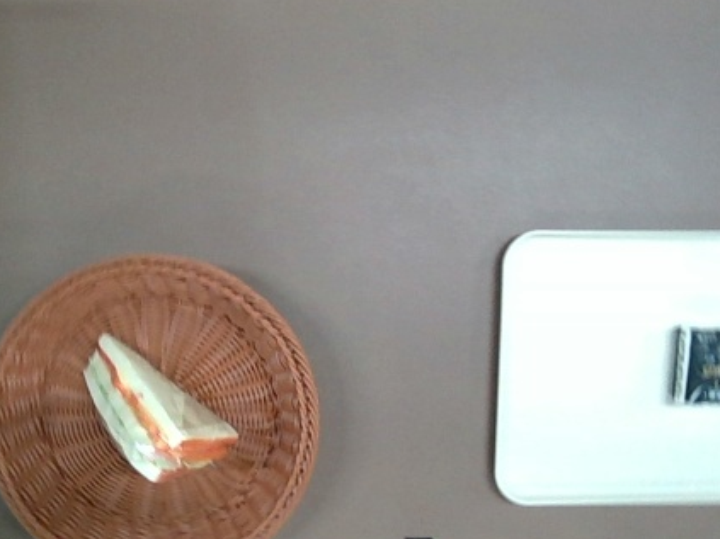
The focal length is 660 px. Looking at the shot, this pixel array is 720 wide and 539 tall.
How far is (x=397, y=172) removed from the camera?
63.1 cm

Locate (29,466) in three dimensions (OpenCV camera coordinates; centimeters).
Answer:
(-29.9, 17.8, 55.8)

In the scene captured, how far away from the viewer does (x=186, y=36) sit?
0.604 m

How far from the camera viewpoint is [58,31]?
0.589 metres

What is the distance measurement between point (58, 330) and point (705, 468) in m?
0.640

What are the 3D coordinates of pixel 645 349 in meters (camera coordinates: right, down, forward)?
(0.276, 0.079, 0.663)

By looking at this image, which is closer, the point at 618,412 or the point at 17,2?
the point at 17,2

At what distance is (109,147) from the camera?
596 millimetres

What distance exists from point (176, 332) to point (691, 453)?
1.706 feet

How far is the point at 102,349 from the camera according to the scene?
57.2cm

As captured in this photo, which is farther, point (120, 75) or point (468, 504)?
point (468, 504)

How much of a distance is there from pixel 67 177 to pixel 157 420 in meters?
0.240

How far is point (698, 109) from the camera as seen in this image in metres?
0.668

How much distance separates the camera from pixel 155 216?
0.602 metres

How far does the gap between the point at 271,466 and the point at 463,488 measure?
194 millimetres

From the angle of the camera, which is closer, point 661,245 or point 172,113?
point 172,113

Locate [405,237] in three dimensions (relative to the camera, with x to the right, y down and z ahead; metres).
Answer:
(0.042, -0.029, 0.633)

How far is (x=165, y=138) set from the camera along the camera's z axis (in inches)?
23.72

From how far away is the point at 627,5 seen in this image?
25.90 inches

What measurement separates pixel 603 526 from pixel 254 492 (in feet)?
1.154

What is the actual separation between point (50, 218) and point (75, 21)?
0.586ft
